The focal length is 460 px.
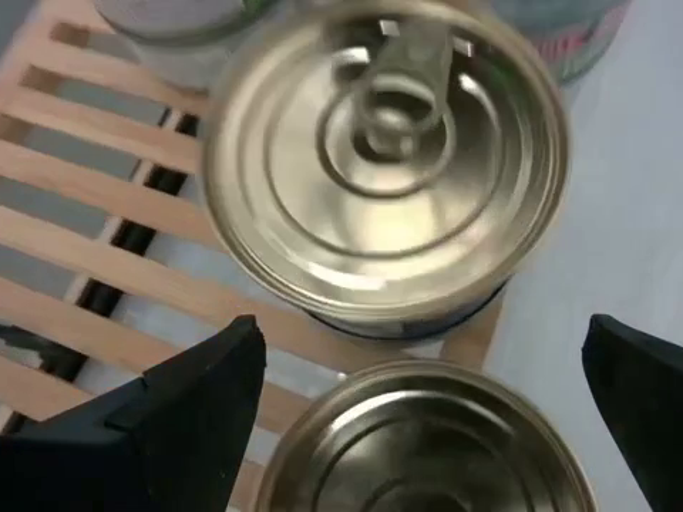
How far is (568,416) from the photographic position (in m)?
0.301

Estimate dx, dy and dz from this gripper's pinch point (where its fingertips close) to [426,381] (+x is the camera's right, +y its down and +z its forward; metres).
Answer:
(0.003, 0.013, 0.012)

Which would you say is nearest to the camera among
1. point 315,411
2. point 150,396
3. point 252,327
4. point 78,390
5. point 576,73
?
point 150,396

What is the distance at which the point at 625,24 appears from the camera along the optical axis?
1.264ft

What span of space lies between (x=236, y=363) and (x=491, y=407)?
0.219ft

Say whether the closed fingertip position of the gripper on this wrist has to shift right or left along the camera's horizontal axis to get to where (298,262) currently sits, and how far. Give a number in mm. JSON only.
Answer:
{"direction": "left", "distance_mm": 29}

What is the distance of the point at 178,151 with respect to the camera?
0.210m

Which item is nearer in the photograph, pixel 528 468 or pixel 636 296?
pixel 528 468

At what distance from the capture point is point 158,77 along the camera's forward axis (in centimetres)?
21.1

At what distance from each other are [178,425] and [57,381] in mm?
145

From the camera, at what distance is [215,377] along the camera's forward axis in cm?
8.1

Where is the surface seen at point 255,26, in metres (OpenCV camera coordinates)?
(-0.032, -0.087, 0.177)

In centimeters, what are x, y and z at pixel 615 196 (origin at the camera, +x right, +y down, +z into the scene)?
(21.4, -4.6, 34.1)

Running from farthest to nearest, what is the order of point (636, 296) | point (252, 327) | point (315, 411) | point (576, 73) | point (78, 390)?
point (636, 296), point (78, 390), point (576, 73), point (315, 411), point (252, 327)

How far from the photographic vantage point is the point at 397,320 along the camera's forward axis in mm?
104

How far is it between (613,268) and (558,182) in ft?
0.889

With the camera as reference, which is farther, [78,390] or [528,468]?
[78,390]

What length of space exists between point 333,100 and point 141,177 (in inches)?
5.07

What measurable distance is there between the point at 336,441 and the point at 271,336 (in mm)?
65

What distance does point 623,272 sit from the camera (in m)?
0.323

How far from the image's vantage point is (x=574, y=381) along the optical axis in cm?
30.7

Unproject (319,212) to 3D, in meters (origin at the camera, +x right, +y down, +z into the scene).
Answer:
(-0.005, -0.010, 0.110)

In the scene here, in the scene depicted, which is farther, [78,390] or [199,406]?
[78,390]

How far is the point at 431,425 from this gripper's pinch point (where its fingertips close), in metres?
0.026

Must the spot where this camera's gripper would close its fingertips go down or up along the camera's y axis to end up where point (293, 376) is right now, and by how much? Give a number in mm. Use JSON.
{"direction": "down", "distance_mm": 27}

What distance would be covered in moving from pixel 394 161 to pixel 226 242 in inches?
1.73

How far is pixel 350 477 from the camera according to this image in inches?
4.62
